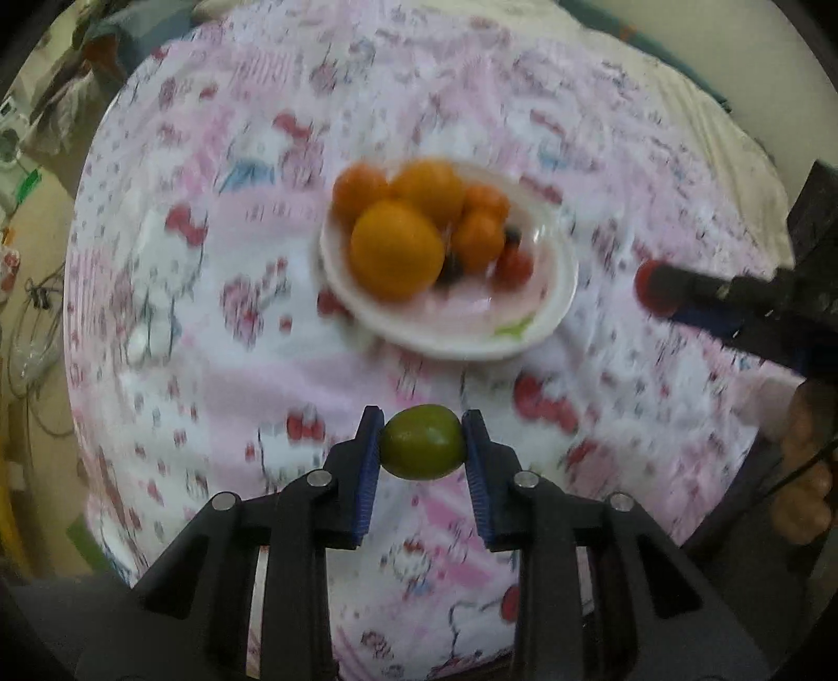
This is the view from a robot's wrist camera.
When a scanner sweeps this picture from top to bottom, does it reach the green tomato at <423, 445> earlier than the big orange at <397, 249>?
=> No.
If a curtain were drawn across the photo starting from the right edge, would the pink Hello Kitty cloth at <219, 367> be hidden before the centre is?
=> No.
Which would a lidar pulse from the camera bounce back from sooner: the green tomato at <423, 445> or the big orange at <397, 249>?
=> The green tomato.
